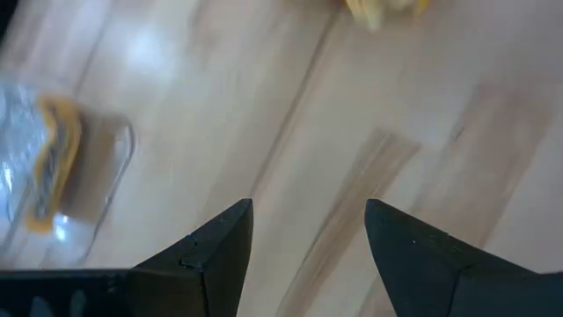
**What's the remaining forward stroke to the yellow Maruchan packet @ (57, 108)?
A) 147 millimetres
B) 31 millimetres
C) 67 millimetres**
A)

**What translation, sideways and vertical only, points the jaws at the yellow Maruchan packet @ (57, 108)?
A) right by 207 millimetres / up by 15 millimetres
B) left by 207 millimetres / up by 15 millimetres**
B)

